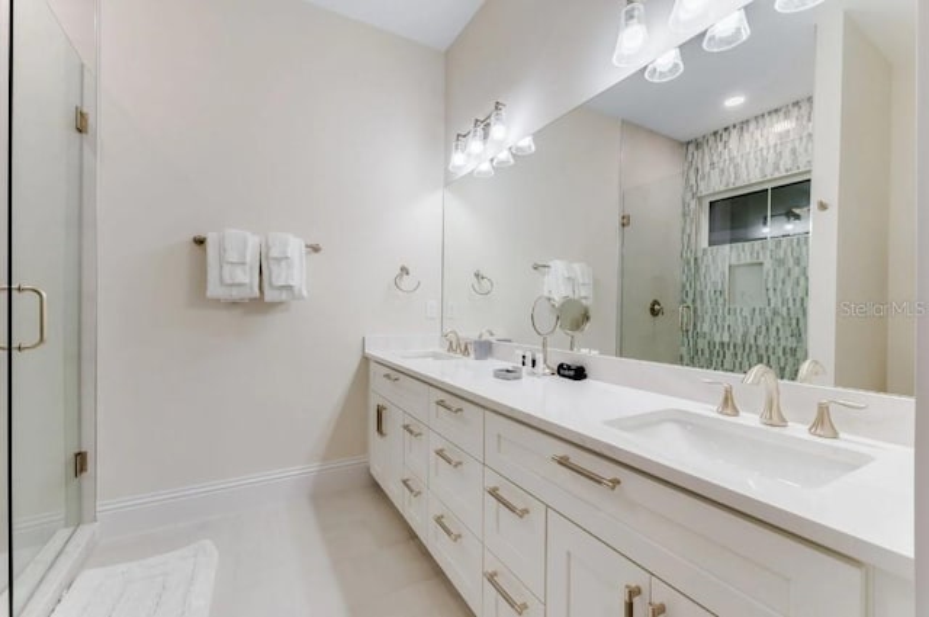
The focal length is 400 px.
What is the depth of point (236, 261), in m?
1.990
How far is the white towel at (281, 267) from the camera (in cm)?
210.2
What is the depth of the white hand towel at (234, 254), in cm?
199.4
